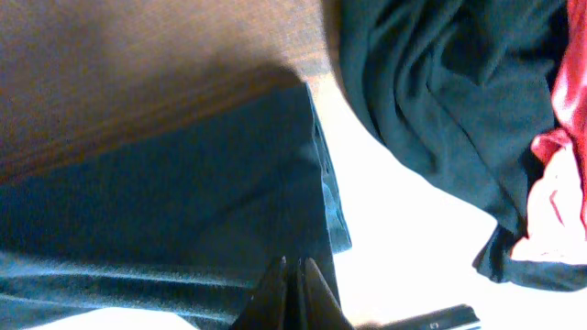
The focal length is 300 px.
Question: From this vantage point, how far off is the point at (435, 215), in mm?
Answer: 286 millimeters.

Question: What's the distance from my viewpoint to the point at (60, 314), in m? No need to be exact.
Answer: 0.31 meters.

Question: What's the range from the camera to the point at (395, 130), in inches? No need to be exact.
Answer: 9 inches.

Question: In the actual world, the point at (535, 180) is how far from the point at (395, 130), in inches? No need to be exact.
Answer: 5 inches.

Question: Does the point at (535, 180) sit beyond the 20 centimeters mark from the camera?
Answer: Yes.

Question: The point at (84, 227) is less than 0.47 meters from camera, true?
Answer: Yes.

